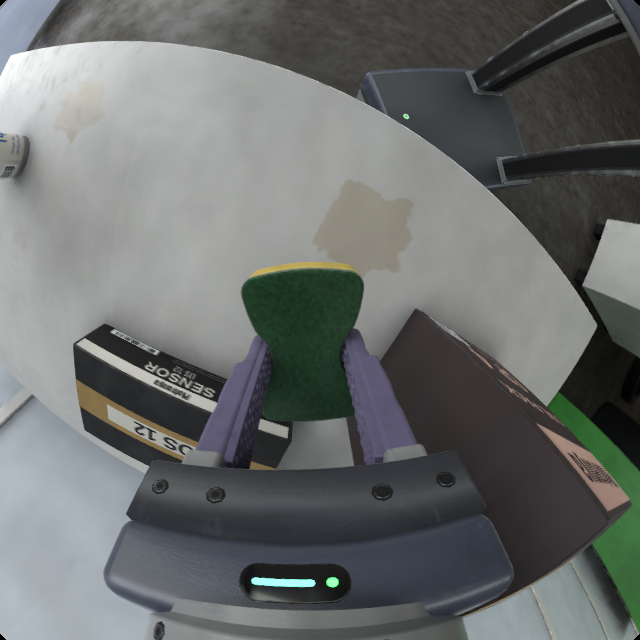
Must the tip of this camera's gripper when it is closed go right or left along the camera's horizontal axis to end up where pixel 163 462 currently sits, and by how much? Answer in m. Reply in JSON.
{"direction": "left", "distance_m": 0.034}

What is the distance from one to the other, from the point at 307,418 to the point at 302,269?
3.72 inches

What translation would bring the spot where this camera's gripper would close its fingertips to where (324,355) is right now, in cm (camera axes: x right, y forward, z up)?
(1.0, -1.9, -0.5)

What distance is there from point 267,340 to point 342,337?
0.133 ft

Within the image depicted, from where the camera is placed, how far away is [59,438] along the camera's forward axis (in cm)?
37.1

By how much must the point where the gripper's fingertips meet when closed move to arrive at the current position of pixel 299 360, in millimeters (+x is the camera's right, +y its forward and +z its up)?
(-4, -18, -8)

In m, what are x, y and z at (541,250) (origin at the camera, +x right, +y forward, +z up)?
(0.263, 0.238, 0.083)

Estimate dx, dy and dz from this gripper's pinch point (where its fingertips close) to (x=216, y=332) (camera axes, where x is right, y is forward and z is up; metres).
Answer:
(-0.097, 0.093, 0.002)

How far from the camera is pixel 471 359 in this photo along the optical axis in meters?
0.156

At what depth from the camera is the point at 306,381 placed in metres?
0.155

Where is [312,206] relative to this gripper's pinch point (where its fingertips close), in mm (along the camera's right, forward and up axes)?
(1, 55, 114)

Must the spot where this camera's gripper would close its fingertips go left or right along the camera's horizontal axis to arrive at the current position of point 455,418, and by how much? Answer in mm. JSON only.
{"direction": "right", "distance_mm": 91}

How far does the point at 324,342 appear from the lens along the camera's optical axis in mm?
146

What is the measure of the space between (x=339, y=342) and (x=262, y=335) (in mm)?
42

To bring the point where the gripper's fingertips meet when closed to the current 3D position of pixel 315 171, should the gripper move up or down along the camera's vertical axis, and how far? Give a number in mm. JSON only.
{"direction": "up", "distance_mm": 144}

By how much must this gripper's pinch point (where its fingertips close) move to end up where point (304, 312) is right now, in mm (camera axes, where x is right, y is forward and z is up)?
(0, -27, 18)

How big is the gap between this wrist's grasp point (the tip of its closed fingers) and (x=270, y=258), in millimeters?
105

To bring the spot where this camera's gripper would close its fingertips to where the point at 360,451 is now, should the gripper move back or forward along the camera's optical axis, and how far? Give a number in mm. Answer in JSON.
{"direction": "forward", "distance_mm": 55}

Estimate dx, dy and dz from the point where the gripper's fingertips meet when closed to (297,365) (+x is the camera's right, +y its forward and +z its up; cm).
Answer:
(-0.5, -1.7, -1.1)

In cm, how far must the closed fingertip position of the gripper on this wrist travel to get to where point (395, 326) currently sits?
12.8
